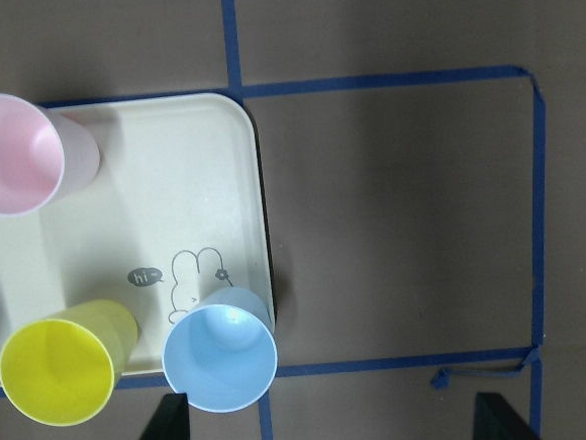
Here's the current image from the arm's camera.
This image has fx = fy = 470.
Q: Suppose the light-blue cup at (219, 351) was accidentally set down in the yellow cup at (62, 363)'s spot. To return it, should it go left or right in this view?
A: Right.
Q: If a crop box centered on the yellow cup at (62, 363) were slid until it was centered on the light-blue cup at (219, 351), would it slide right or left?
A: Right.
